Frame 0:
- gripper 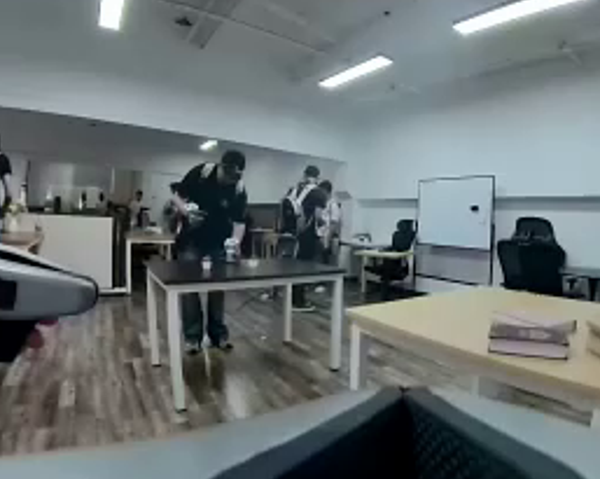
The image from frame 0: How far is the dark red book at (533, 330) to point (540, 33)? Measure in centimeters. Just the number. 362
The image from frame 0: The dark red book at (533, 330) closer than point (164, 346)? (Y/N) Y
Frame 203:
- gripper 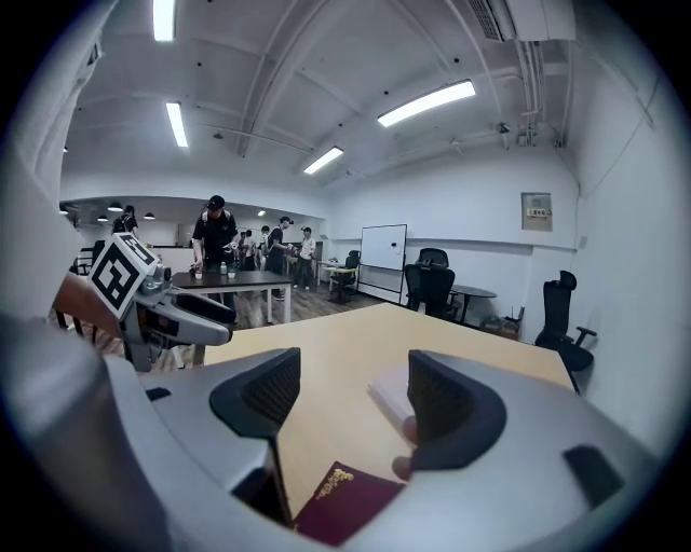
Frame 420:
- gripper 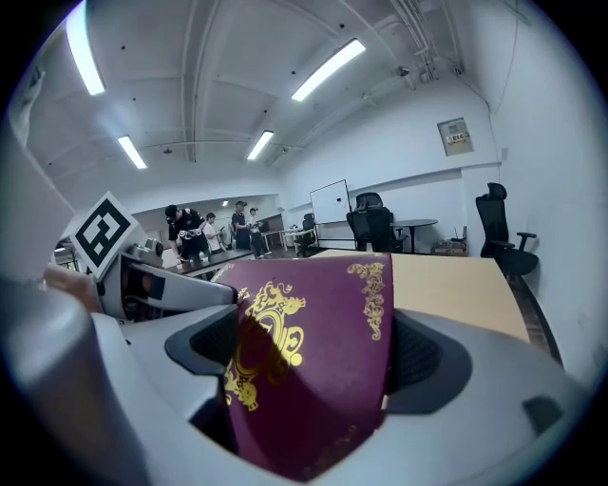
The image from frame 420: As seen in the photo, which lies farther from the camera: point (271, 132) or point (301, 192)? point (301, 192)
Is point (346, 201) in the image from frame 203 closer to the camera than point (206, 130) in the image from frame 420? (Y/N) N
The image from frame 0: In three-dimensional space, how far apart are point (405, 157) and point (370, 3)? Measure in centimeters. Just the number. 240
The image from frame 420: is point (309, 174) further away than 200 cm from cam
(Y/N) Y
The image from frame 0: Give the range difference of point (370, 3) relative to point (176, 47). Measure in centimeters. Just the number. -123
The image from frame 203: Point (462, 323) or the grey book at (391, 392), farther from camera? point (462, 323)
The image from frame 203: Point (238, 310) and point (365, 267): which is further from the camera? point (365, 267)
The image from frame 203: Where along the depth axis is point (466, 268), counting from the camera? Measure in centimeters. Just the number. 239
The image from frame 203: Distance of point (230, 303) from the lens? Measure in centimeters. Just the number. 189
